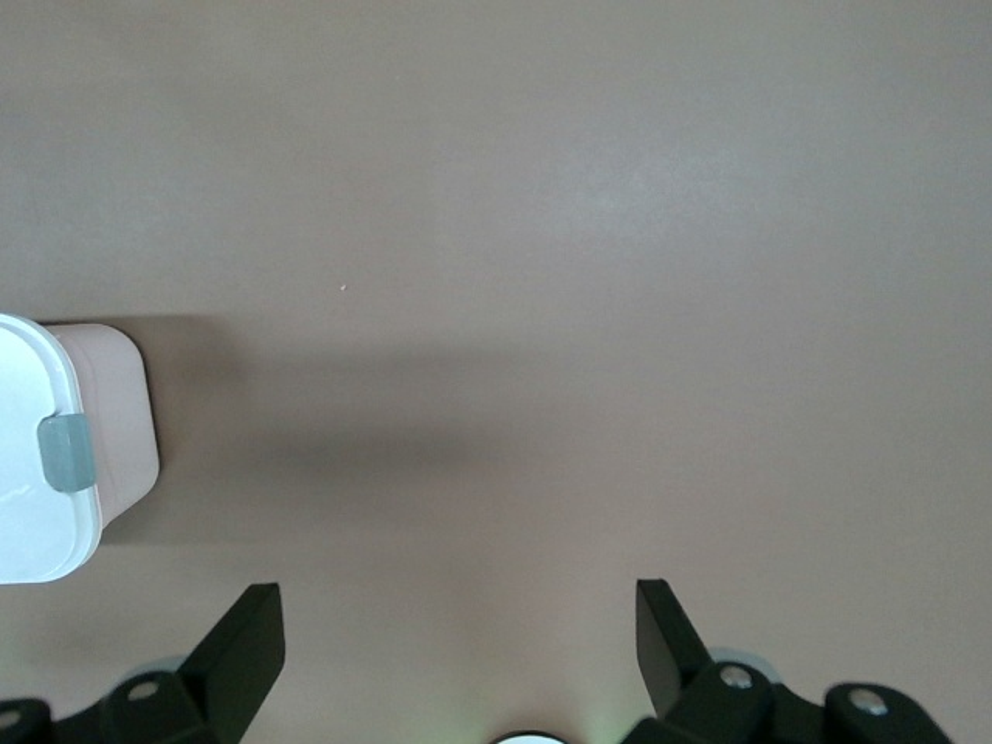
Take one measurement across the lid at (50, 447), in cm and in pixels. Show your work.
Physical size: about 22.0 cm
Edges: (50, 334), (50, 580)
Size in pixels = 580 - 334 = 246 px
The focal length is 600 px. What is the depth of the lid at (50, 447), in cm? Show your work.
Depth = focal length * physical size / size in pixels = 600 * 22.0 / 246 = 53.7 cm
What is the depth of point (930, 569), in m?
0.63
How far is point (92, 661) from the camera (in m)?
0.72
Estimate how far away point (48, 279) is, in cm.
63.2
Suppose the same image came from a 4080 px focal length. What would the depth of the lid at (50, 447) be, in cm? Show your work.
Depth = focal length * physical size / size in pixels = 4080 * 22.0 / 246 = 364.9 cm
